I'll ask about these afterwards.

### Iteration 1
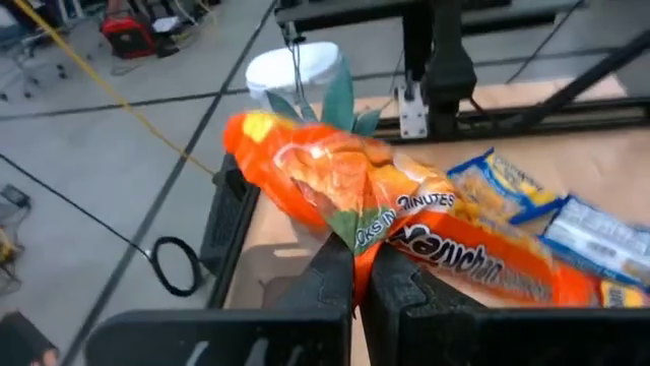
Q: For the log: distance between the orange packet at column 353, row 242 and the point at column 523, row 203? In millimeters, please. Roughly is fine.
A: around 496 millimeters
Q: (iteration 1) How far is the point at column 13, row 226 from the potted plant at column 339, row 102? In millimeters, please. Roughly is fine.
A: around 2648 millimeters

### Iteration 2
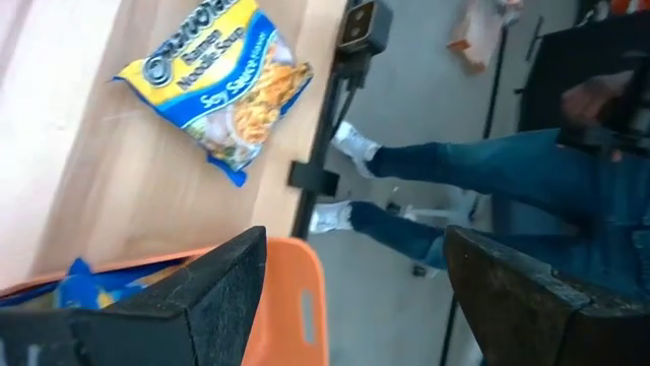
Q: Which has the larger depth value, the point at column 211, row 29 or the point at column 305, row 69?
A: the point at column 305, row 69
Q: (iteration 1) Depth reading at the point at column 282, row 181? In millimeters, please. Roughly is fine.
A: around 111 millimeters

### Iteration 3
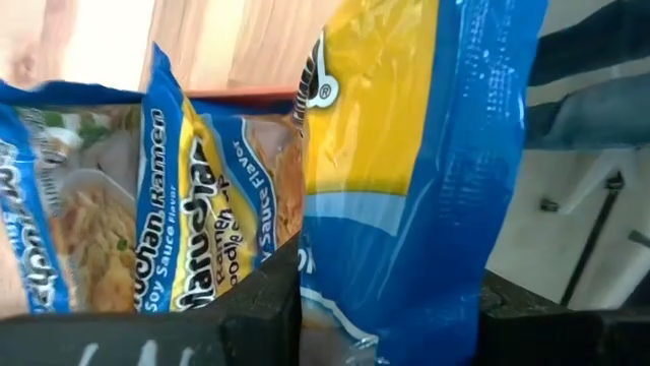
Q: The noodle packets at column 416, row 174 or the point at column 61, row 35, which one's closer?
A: the noodle packets at column 416, row 174
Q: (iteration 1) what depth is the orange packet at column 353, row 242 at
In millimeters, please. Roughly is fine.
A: around 88 millimeters
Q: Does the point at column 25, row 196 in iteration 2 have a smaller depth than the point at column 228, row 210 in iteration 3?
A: no
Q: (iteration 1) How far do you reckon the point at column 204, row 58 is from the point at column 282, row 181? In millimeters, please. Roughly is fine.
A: around 3689 millimeters
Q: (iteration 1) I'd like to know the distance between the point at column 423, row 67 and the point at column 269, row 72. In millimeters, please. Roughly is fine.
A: around 887 millimeters
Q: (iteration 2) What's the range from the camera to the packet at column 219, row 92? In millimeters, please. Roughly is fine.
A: around 248 millimeters
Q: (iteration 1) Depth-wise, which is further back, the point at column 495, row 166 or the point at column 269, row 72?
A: the point at column 269, row 72
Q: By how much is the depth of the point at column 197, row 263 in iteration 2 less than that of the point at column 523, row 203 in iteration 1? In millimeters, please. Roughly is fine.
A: 416 millimeters
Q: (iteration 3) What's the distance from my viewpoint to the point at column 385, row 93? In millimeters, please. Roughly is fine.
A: around 61 millimeters
